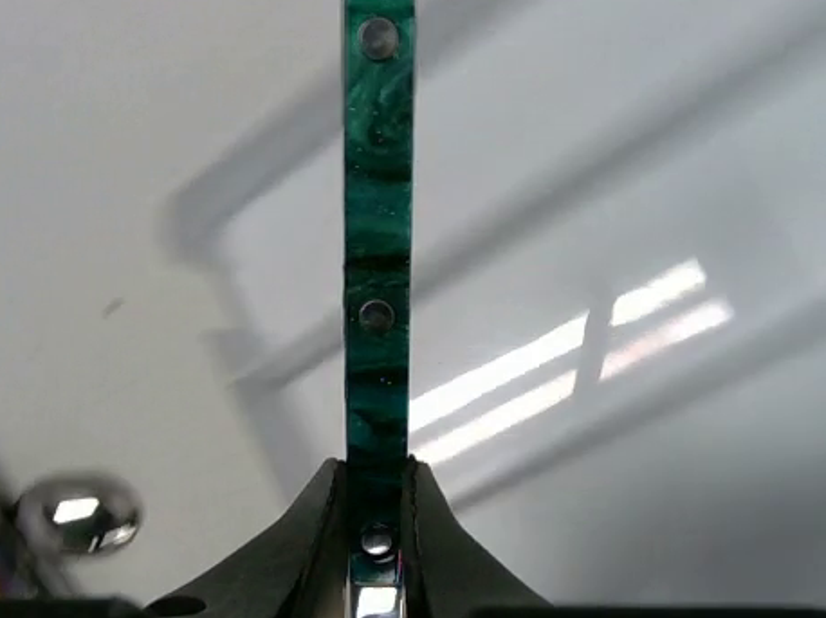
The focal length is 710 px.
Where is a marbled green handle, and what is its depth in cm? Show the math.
Pixel: (376, 67)
Opposite edges: (345, 251), (410, 251)
Size in the image = 410 - 345 = 65 px
Real size ≈ 1.0 cm
Distance from the camera = focal length * real size / size in the image = 710 * 1.0 / 65 = 10.9 cm
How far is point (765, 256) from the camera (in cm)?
23.6
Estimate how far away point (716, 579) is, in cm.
24.3
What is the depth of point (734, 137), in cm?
23.9
